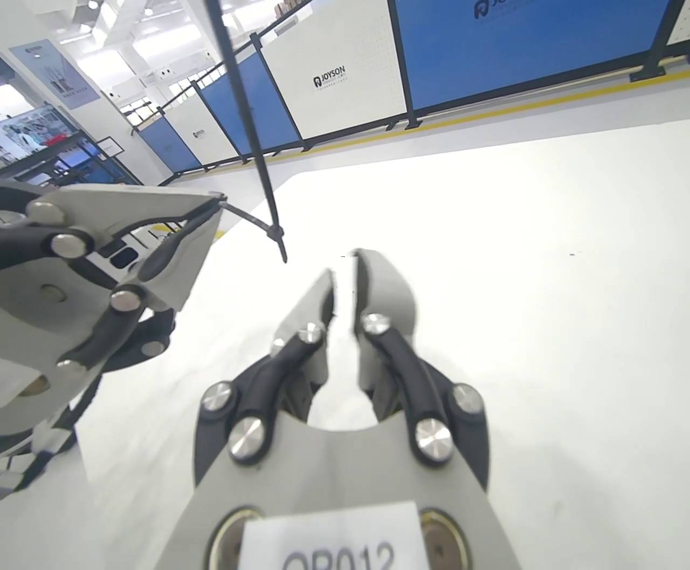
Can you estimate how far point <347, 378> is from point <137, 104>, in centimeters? 605 centimeters
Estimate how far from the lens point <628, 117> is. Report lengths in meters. 1.22 meters
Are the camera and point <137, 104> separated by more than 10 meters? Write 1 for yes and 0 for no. 0
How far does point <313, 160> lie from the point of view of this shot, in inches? 96 inches
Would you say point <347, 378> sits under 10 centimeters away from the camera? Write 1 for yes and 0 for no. 0
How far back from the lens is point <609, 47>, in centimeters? 140 centimeters
